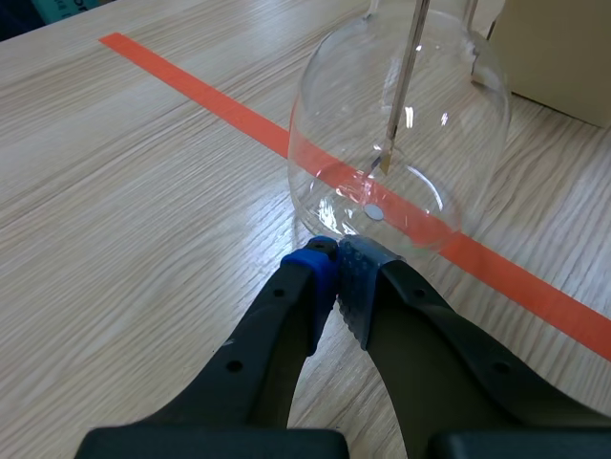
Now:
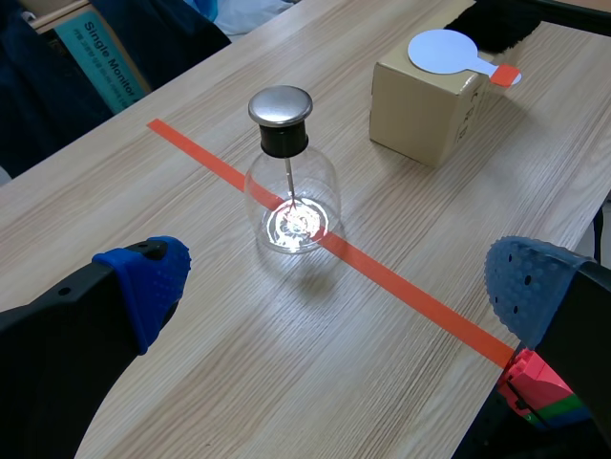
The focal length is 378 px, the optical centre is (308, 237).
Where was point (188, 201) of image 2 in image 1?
[160, 154]
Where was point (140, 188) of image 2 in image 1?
[72, 129]
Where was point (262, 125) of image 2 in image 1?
out of view
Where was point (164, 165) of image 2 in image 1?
[121, 96]
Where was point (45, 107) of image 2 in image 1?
out of view
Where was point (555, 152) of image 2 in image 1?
out of view
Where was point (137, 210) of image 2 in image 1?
[60, 165]
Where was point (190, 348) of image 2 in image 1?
out of view
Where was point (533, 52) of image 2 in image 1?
out of view
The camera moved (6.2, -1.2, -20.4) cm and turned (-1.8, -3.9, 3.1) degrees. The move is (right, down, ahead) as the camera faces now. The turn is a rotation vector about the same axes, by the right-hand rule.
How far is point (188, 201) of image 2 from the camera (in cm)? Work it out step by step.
Match in image 1: (160, 154)
Lens distortion: small
With the camera's turn undone = (160, 154) rotated by (1.8, 3.9, -3.1) degrees = (184, 151)
Disparity in y = 151 − 201 = -50 px
Pixels from centre = 151 − 237 = -86 px
Depth = (focal length × move down − pixels from centre × move ahead) / disparity = (378 × (-1.2) − (-86) × (-20.4)) / (-50) = (-453.6 − 1754.4) / (-50) = -2208 / (-50) = 44.2 cm
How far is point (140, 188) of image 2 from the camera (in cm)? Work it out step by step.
Match in image 1: (72, 129)
Lens distortion: small
With the camera's turn undone = (72, 129) rotated by (1.8, 3.9, -3.1) degrees = (99, 132)
Disparity in y = 132 − 188 = -56 px
Pixels from centre = 132 − 237 = -105 px
Depth = (focal length × move down − pixels from centre × move ahead) / disparity = (378 × (-1.2) − (-105) × (-20.4)) / (-56) = (-453.6 − 2142) / (-56) = -2595.6 / (-56) = 46.4 cm
